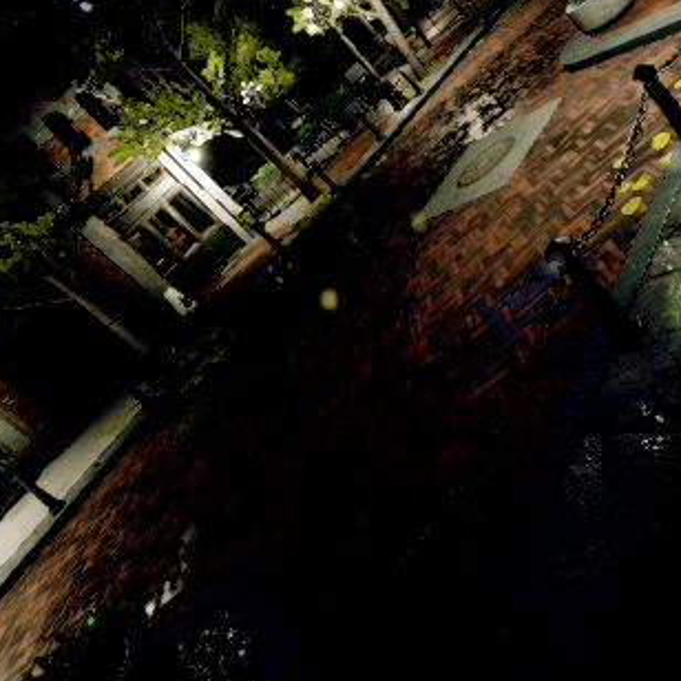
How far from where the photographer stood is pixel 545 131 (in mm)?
8701

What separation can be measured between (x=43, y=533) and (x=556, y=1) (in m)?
14.1

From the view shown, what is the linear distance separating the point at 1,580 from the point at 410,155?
31.1ft

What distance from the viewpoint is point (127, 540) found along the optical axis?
9456 millimetres

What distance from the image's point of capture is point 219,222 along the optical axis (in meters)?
19.5

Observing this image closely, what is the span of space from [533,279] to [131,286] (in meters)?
13.7

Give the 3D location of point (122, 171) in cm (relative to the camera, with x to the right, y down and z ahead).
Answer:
(-511, -425, 1812)

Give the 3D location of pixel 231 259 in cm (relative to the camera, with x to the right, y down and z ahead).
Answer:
(-273, -229, 1958)

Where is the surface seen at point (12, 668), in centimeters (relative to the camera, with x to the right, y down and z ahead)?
(-342, 346, 922)

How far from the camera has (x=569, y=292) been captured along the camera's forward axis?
17.9 ft

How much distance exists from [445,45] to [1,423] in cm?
1583

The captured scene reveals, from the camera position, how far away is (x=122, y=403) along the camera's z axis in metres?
15.6

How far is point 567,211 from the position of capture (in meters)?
6.52

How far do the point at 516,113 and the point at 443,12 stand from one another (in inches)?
1042

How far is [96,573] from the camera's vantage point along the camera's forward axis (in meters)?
9.42

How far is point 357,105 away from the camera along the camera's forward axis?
2190 cm

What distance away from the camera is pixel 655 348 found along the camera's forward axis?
3.97m

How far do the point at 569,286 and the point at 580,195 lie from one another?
4.88ft
